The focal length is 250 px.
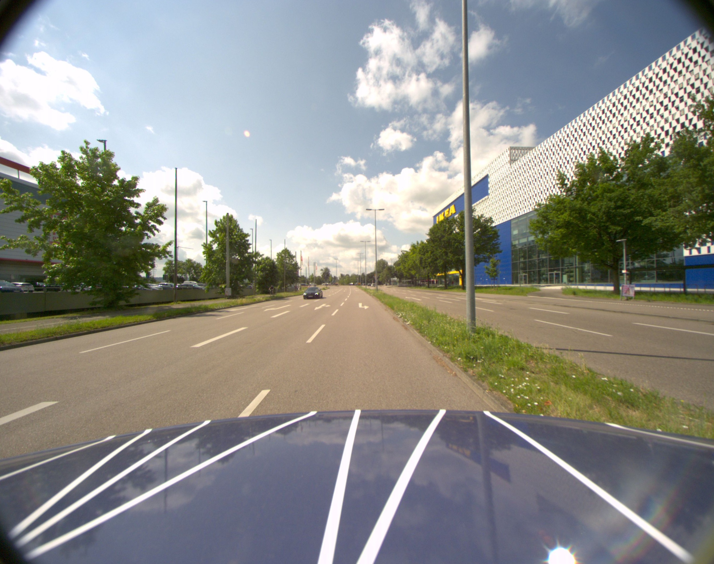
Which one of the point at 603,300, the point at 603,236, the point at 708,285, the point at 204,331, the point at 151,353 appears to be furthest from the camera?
the point at 708,285

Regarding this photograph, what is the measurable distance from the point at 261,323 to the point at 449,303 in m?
13.8

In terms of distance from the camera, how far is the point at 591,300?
20.3 meters

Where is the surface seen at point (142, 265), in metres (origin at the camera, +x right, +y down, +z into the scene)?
(-14.41, -1.32, 16.71)

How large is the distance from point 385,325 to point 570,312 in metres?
11.5

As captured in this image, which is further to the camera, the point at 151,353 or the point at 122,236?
the point at 122,236

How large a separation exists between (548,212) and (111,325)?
118 ft

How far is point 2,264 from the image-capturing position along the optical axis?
172 feet

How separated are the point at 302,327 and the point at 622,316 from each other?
16126 millimetres

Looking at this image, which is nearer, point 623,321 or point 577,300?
point 623,321

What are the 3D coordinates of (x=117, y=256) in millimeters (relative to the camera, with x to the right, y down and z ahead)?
(-14184, -1641, 14781)

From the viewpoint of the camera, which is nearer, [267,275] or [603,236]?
[603,236]

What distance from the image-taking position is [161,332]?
9763 millimetres

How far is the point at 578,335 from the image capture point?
7730 millimetres

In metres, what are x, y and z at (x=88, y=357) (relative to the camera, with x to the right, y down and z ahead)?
(-6.92, 1.86, 6.43)

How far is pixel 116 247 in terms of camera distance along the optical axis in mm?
14468

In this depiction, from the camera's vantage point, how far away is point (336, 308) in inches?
677

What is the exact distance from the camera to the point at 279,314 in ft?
47.1

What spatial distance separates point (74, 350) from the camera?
7158 millimetres

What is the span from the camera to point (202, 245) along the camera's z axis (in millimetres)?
28481

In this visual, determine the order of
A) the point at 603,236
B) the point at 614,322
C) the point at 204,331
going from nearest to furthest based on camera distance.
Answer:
the point at 204,331 < the point at 614,322 < the point at 603,236

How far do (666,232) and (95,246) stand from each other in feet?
118

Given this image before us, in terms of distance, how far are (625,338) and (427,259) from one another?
48.8 metres
